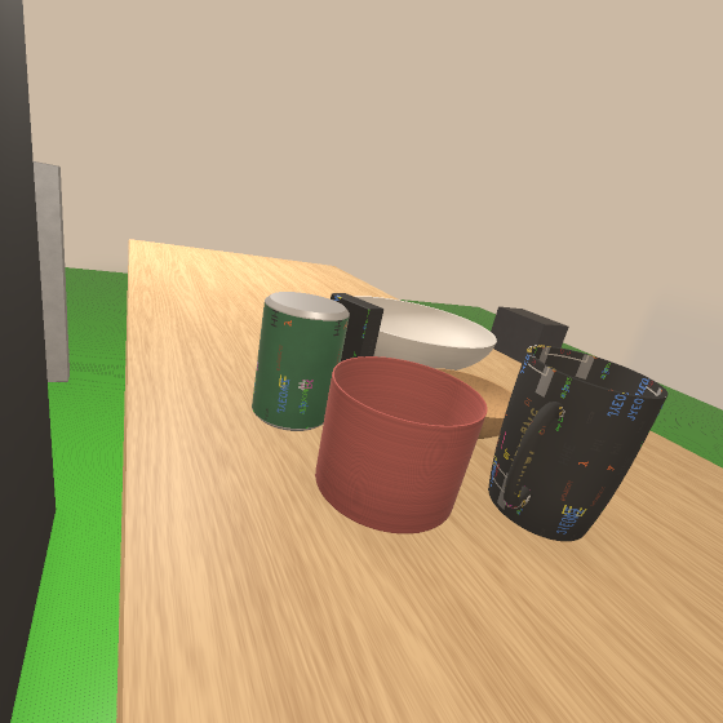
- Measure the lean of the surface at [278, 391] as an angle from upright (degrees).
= 0
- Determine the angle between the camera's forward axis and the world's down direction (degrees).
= 70
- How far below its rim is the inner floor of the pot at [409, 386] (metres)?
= 0.081
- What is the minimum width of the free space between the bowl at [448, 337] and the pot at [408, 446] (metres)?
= 0.140
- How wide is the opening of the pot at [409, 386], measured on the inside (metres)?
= 0.110
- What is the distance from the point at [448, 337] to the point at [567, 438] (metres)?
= 0.412
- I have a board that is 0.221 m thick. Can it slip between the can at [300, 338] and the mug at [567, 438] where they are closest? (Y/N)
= N
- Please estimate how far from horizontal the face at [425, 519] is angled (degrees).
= 89
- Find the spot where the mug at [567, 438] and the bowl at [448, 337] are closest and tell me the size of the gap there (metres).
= 0.154
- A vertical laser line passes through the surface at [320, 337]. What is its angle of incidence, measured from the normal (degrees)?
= 90
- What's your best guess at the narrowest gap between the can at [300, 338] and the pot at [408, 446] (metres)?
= 0.028
